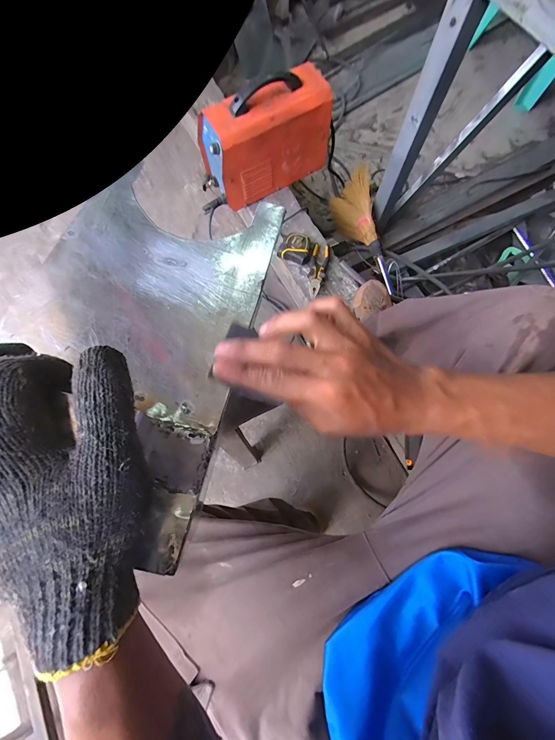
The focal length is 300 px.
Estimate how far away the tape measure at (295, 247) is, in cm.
81.4
